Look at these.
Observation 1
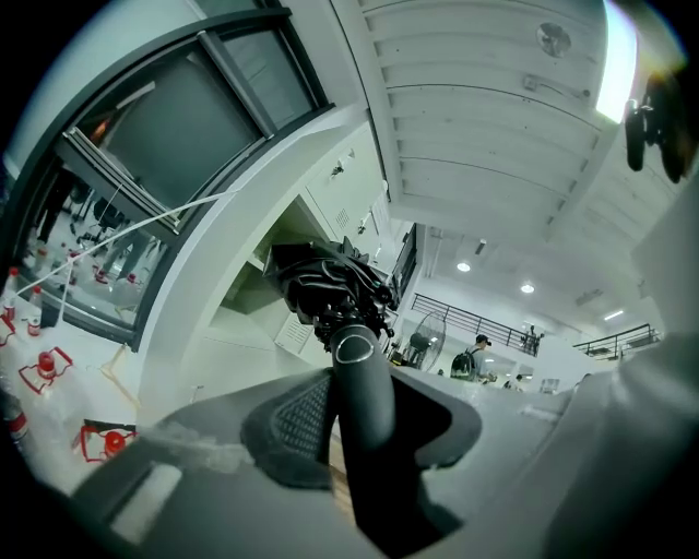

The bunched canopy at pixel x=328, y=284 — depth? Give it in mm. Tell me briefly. From the lens, the bunched canopy at pixel x=328, y=284 is about 114 mm away.
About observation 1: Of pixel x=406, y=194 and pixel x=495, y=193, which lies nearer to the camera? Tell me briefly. Comparing how far pixel x=406, y=194 and pixel x=495, y=193 are from the camera, the nearer is pixel x=495, y=193.
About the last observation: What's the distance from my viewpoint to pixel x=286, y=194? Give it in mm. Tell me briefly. Pixel x=286, y=194 appears at a camera distance of 392 mm.
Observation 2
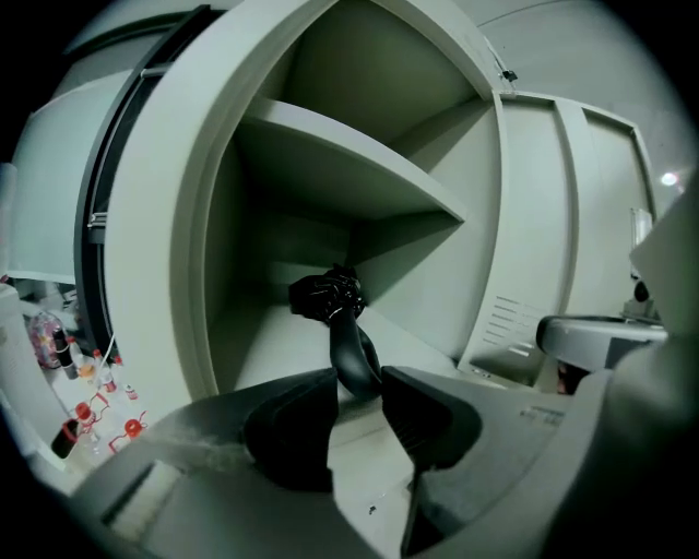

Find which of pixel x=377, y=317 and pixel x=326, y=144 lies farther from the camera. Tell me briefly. Between pixel x=377, y=317 and pixel x=326, y=144, the object deeper in the scene is pixel x=377, y=317.
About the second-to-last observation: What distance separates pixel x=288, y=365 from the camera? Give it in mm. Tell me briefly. Pixel x=288, y=365 appears at a camera distance of 601 mm.
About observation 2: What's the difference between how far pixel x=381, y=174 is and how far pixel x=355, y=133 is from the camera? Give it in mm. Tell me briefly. Behind pixel x=355, y=133, at a greater camera distance, sits pixel x=381, y=174, by 32 mm.
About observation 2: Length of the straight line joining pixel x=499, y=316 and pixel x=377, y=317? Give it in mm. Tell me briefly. From pixel x=499, y=316 to pixel x=377, y=317 it is 211 mm.
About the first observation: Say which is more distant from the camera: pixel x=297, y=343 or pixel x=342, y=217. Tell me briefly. For pixel x=297, y=343 versus pixel x=342, y=217, the deeper object is pixel x=342, y=217.
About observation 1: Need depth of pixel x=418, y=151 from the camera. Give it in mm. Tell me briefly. The camera is separated from pixel x=418, y=151 by 1298 mm.
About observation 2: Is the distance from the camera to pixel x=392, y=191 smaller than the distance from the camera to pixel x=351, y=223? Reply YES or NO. YES
